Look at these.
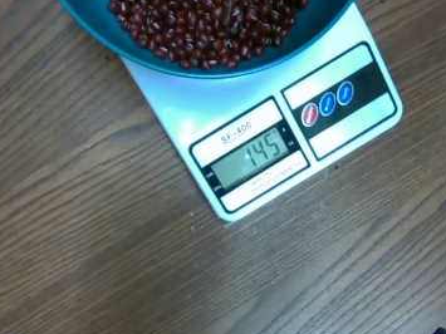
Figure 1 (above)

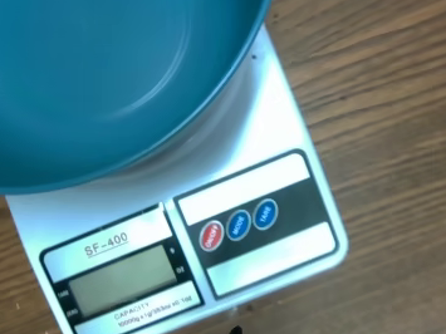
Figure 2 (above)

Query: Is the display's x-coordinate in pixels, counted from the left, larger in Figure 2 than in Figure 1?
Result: No.
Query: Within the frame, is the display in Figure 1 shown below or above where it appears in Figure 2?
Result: Above.
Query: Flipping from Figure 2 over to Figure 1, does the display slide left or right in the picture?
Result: Right.
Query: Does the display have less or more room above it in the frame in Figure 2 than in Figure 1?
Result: More.
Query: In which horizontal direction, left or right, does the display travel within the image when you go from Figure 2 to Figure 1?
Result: Right.
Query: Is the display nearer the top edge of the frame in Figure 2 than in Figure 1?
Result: No.
